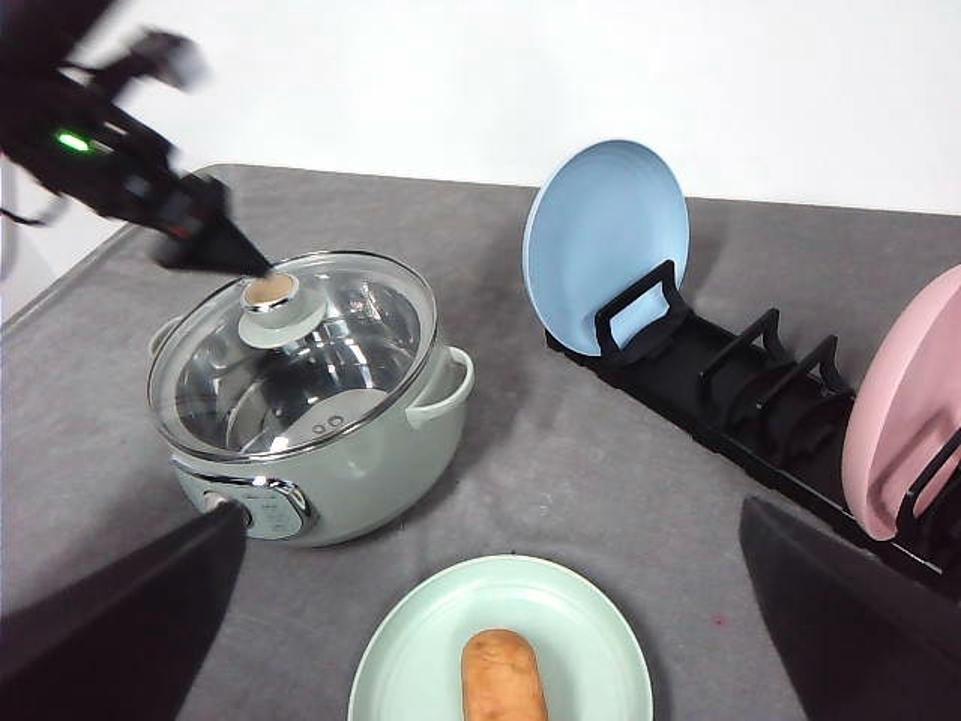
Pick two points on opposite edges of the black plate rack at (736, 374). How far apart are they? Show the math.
Real size ≈ 13.1 cm
Edges: (748, 473), (836, 337)
Apparent size = sqrt((836 - 748)^2 + (473 - 337)^2) = 162 px
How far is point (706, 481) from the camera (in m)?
0.566
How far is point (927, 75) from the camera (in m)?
0.676
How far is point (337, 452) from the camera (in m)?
0.487
